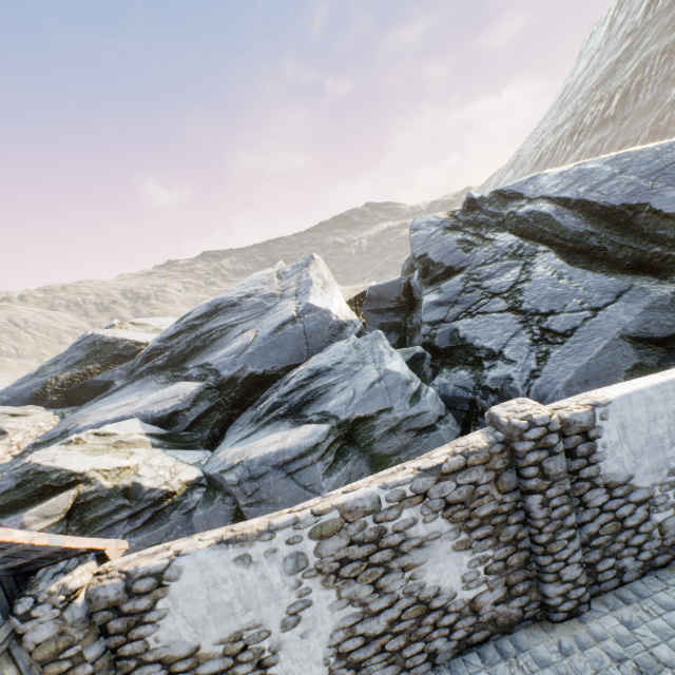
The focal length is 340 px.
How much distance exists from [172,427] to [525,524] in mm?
10662

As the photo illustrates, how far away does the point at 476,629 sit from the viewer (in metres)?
4.91

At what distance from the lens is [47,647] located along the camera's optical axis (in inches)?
151

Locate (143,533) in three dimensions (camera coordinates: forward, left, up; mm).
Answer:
(8648, 4959, -5013)

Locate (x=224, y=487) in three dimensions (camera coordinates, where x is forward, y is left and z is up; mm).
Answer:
(8352, 2806, -3719)

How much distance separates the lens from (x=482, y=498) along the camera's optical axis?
459 centimetres

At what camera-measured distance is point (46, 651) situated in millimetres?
3830

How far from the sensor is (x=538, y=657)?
464 centimetres

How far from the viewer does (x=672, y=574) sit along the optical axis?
5156 millimetres

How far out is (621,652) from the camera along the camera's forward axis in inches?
175

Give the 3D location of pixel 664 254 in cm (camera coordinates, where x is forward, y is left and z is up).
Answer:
(859, -833, 211)

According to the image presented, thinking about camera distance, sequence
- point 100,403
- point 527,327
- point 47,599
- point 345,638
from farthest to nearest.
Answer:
point 100,403
point 527,327
point 345,638
point 47,599

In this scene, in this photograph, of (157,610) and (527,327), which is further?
(527,327)

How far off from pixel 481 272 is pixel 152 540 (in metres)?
12.4

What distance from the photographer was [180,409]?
11.5 metres

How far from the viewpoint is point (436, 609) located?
4.75 m

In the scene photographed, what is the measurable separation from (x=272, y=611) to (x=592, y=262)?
453 inches

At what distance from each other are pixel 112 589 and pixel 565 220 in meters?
13.7

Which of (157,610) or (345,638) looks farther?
(345,638)

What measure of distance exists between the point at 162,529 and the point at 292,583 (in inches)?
246

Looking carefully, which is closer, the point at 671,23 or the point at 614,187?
the point at 614,187

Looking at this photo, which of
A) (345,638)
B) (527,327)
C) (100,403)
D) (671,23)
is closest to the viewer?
(345,638)

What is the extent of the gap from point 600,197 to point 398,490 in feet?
36.6
